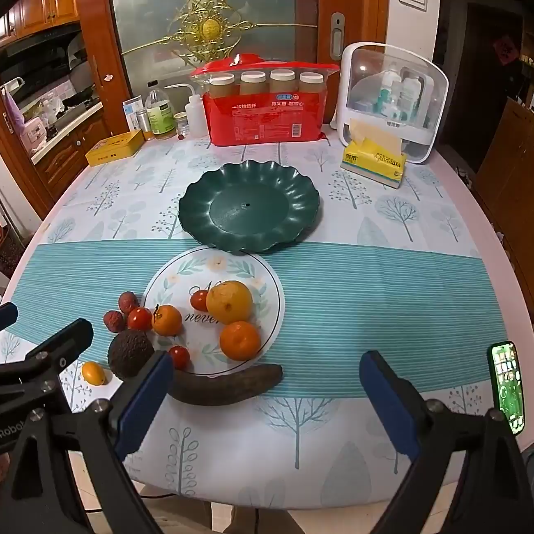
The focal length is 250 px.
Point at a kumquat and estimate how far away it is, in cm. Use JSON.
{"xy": [93, 373], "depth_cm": 24.8}
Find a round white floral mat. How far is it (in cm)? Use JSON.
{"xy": [183, 275], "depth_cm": 35.2}
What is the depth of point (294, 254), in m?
0.36
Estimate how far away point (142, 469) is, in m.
0.21
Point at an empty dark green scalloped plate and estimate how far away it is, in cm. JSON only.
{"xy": [249, 205], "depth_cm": 41.7}
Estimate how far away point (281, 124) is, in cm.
51.1
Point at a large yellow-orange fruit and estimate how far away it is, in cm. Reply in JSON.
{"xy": [229, 302], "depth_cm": 27.5}
